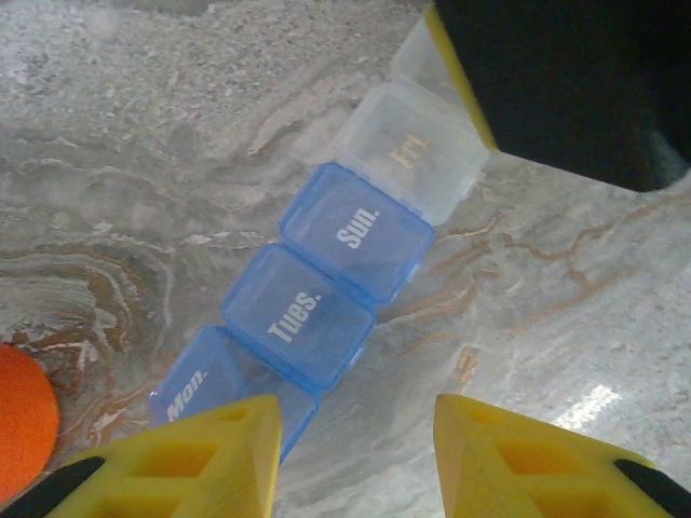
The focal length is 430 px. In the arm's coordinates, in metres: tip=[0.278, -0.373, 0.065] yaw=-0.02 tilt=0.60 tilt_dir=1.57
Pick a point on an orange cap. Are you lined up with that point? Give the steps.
Orange cap: pixel (22, 416)
Spot straight below the gripper: (358, 388)
Error right in the picture ≈ -0.097 m
Error up in the picture ≈ -0.006 m
Picture right, in the arm's axes = (cos(yaw), sin(yaw)) = (cos(-0.02), sin(-0.02)) = (1.000, -0.020)
Picture up, in the arm's axes = (-sin(yaw), cos(yaw)) = (0.020, 1.000)
Move = error right · picture right + error up · picture up = -0.097 · (1.000, -0.020) + (-0.006) · (0.020, 1.000) = (-0.097, -0.004) m
Target = tip + move = (0.278, -0.373) + (-0.097, -0.004) = (0.181, -0.377) m
Distance to move = √((-0.097)² + (-0.004)²) = 0.097 m
Lined up (within 0.02 m)? 0.097 ≥ 0.02, so no
